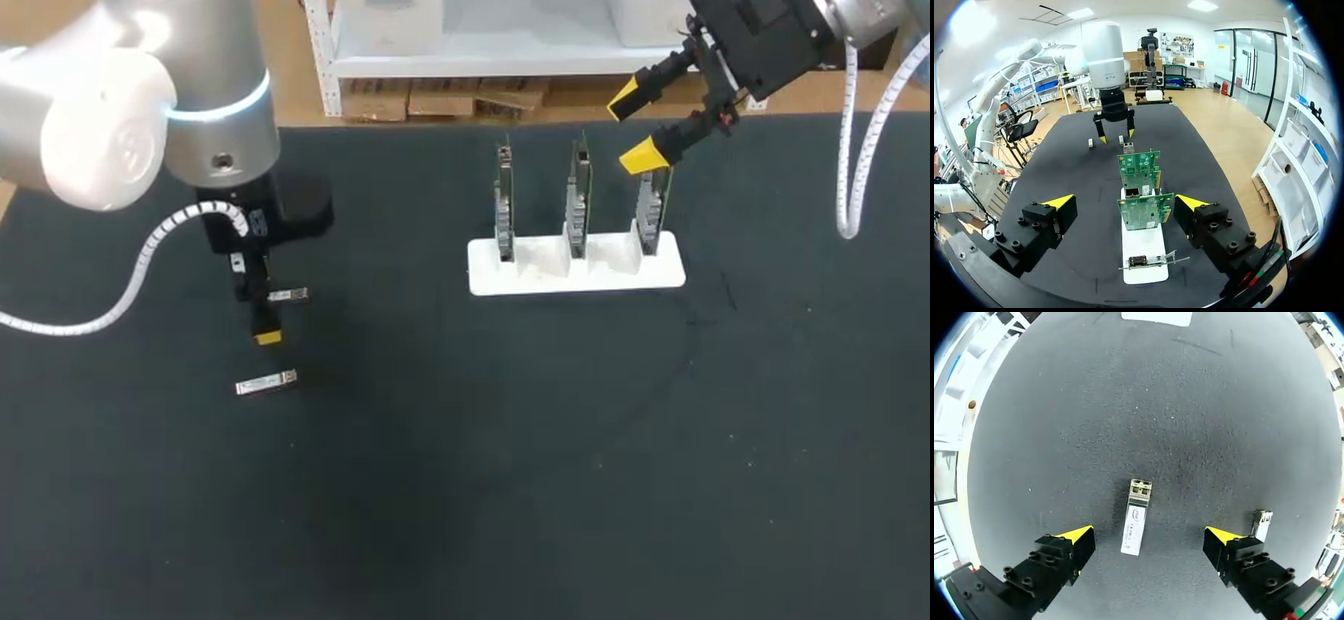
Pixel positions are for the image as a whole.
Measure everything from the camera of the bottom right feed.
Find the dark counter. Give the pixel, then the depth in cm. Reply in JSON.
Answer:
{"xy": [1199, 406], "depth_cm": 10.8}

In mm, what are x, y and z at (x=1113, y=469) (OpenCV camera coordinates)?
(-19, 3, 110)

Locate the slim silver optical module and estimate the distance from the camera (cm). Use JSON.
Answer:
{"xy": [1135, 526], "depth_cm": 9.9}

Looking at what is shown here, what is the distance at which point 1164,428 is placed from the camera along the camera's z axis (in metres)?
0.11

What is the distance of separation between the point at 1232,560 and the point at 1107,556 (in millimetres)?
95

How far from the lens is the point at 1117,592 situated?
106mm

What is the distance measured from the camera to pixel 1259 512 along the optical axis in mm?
95

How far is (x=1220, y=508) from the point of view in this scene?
0.10 metres

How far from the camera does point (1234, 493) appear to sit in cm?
10.3

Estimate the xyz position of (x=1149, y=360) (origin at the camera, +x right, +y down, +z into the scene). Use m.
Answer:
(0.008, -0.095, 0.112)

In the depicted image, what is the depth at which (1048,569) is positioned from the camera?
1.89 inches

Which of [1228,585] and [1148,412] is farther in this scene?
[1148,412]

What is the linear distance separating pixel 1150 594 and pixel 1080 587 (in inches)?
2.83

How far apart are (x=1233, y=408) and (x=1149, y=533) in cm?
12.5

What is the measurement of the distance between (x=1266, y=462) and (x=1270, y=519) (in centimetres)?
5.2

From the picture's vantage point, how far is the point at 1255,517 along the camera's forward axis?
0.10 metres

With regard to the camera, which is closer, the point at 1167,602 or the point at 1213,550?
the point at 1213,550

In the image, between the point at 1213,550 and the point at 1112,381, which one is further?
the point at 1112,381

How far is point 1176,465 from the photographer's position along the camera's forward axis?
0.11 m
